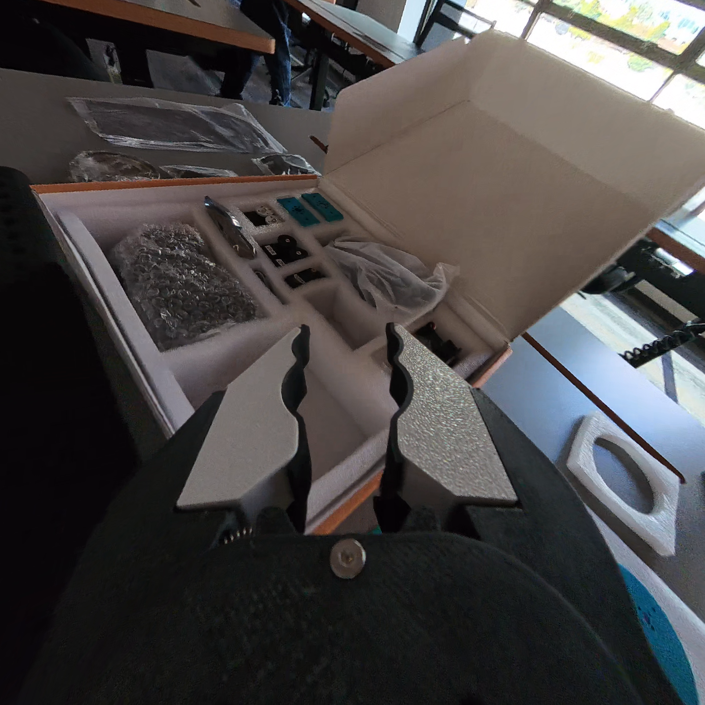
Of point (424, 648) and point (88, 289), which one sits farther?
point (88, 289)

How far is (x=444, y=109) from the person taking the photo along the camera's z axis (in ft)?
1.483

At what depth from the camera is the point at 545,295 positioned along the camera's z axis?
32.4 centimetres

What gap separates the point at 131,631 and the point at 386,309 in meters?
0.232

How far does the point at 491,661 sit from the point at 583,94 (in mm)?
572

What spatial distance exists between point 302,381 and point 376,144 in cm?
43.8

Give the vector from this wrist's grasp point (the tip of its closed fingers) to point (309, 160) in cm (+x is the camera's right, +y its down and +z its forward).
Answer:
(-8.7, -38.3, 45.8)

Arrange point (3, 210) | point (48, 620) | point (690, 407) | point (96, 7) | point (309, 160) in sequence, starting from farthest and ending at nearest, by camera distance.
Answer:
1. point (690, 407)
2. point (96, 7)
3. point (309, 160)
4. point (3, 210)
5. point (48, 620)

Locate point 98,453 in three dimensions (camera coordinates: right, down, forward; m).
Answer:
(-0.173, 0.069, 0.201)

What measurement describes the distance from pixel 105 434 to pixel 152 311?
0.093 m

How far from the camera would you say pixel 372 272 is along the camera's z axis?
0.272 metres

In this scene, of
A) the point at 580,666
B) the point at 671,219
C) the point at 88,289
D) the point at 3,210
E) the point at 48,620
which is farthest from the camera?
the point at 671,219

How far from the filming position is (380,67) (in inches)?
55.33

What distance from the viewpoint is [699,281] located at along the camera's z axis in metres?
0.919

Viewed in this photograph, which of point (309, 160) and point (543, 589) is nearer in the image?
point (543, 589)

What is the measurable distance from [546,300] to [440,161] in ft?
0.794

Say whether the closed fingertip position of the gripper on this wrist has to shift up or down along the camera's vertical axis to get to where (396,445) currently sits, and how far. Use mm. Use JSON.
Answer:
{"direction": "down", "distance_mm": 37}

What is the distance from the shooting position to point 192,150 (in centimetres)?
49.0

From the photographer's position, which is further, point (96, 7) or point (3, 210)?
point (96, 7)

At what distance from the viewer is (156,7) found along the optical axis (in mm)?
728

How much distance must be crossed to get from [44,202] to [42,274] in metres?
0.065

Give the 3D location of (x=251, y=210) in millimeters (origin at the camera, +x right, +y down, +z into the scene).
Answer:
(-116, -163, 339)

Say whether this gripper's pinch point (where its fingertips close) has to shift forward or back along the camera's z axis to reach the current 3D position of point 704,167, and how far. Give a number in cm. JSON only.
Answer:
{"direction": "forward", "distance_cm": 18.2}

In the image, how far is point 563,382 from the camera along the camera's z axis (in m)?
0.431

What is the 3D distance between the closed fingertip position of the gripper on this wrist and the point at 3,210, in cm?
38.6

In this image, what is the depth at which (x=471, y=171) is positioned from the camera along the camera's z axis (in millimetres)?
400

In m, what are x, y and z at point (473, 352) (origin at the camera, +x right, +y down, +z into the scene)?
(0.122, 0.000, 0.297)
